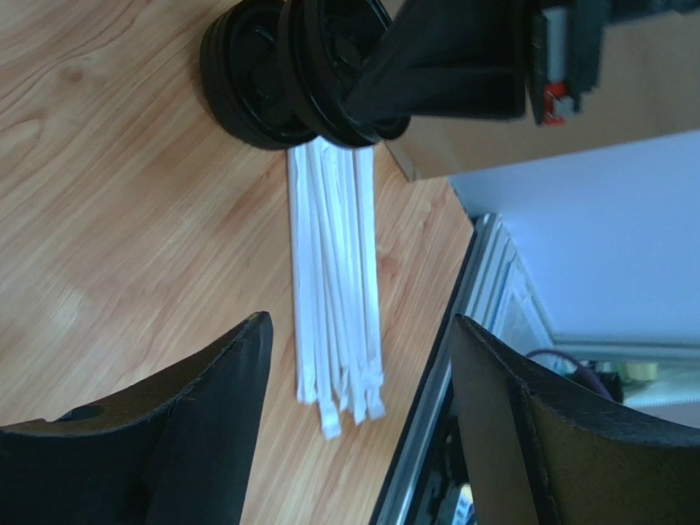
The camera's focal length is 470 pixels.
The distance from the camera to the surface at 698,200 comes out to 0.516m.
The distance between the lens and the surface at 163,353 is 0.266m.
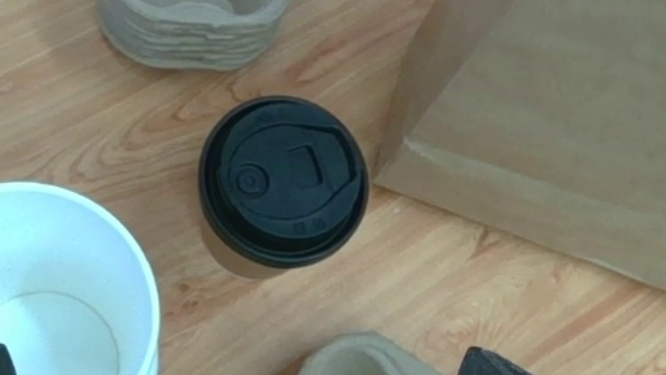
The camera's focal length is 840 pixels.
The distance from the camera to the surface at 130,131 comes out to 0.517m.
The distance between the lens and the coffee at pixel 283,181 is 0.419m.
